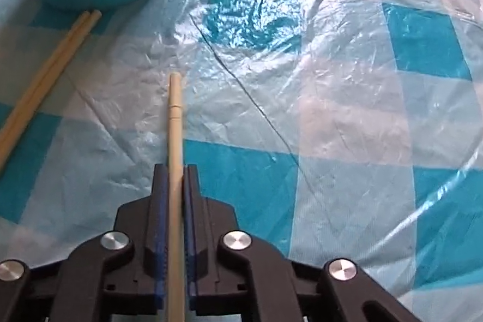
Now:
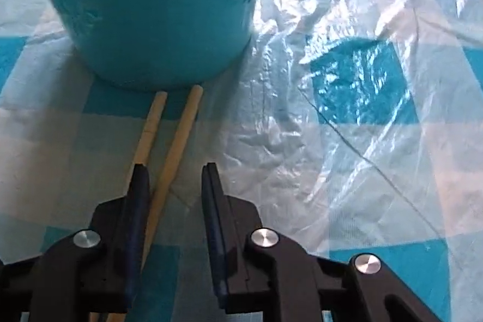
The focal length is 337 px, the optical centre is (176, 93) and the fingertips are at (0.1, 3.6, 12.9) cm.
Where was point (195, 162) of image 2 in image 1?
[91, 61]
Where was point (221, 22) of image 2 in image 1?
out of view
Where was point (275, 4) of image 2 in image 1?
out of view
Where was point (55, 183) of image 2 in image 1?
out of view
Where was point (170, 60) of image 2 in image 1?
out of view
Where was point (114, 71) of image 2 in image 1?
out of view
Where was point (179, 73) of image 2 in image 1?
[95, 0]
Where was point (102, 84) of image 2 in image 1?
[47, 7]
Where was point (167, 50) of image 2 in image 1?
out of view
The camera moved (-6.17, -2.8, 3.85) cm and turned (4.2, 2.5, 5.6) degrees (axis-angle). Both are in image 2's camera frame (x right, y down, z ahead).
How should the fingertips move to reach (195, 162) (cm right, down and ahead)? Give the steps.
Same point in image 1: (91, 61)
Lens distortion: small
With the camera's turn undone = (91, 61) rotated by (-4.2, -2.5, -5.6) degrees = (74, 95)
Shift in x = 74 − 195 = -121 px
Pixels from centre = 74 − 176 = -102 px
Depth = (focal length × move right − pixels from centre × move ahead) ÷ shift = (337 × (-6.17) − (-102) × 3.85) ÷ (-121) = (-2079.29 − (-392.7)) ÷ (-121) = -1686.59 ÷ (-121) = 13.9 cm
Right of the camera = (x − centre x) × depth ÷ focal length = (195 − 176) × 13.9 ÷ 337 = 0.8 cm
Down from the camera = (y − centre y) × depth ÷ focal length = (162 − 93) × 13.9 ÷ 337 = 2.8 cm
Offset = (right, down, depth) − fingertips = (0.8, 2.8, 13.9) − (0.1, 3.6, 12.9) = (0.7, -0.8, 1.0) cm
Between the fingers? maybe
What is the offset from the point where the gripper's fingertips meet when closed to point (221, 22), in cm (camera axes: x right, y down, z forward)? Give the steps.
Same point in image 1: out of view, so can't triangulate
Depth ≈ 13.7 cm
Right of the camera = (x − centre x) × depth ÷ focal length = (221 − 176) × 13.7 ÷ 337 = 1.8 cm
Down from the camera = (y − centre y) × depth ÷ focal length = (22 − 93) × 13.7 ÷ 337 = -2.9 cm
Offset = (right, down, depth) − fingertips = (1.8, -2.9, 13.7) − (0.1, 3.6, 12.9) = (1.7, -6.5, 0.8) cm
Between the fingers? no
